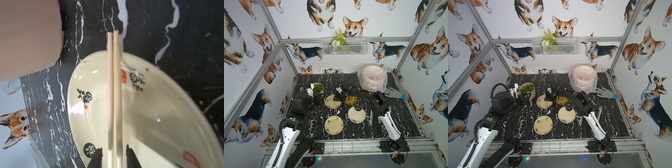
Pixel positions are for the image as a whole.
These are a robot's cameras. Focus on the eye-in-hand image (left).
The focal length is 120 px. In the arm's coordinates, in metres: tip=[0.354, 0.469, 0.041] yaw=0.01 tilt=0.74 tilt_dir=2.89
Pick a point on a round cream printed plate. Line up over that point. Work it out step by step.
Round cream printed plate: pixel (162, 126)
Where the gripper would land: (122, 148)
Error right in the picture: about 0.026 m
Error up in the picture: about 0.026 m
Picture right, in the arm's axes = (cos(yaw), sin(yaw)) = (cos(0.01), sin(0.01)) = (1.000, 0.010)
Picture up, in the arm's axes = (-sin(yaw), cos(yaw)) = (-0.010, 1.000)
Move = error right * picture right + error up * picture up = 0.026 * (1.000, 0.010) + 0.026 * (-0.010, 1.000) = (0.026, 0.026) m
Target = tip + move = (0.354, 0.469) + (0.026, 0.026) = (0.380, 0.495) m
Length of the move = sqrt(0.026^2 + 0.026^2) = 0.037 m
Lined up already (within 0.02 m)? 0.037 >= 0.02, so no
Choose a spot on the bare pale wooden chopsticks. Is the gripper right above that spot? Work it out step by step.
Bare pale wooden chopsticks: pixel (114, 98)
Where the gripper would land: (122, 148)
Error right in the picture: about -0.010 m
Error up in the picture: about 0.038 m
Picture right, in the arm's axes = (cos(yaw), sin(yaw)) = (cos(0.01), sin(0.01)) = (1.000, 0.010)
Picture up, in the arm's axes = (-sin(yaw), cos(yaw)) = (-0.010, 1.000)
Move = error right * picture right + error up * picture up = -0.010 * (1.000, 0.010) + 0.038 * (-0.010, 1.000) = (-0.010, 0.038) m
Target = tip + move = (0.354, 0.469) + (-0.010, 0.038) = (0.344, 0.507) m
Length of the move = sqrt((-0.010)^2 + 0.038^2) = 0.039 m
Lined up (within 0.02 m)? 0.039 >= 0.02, so no
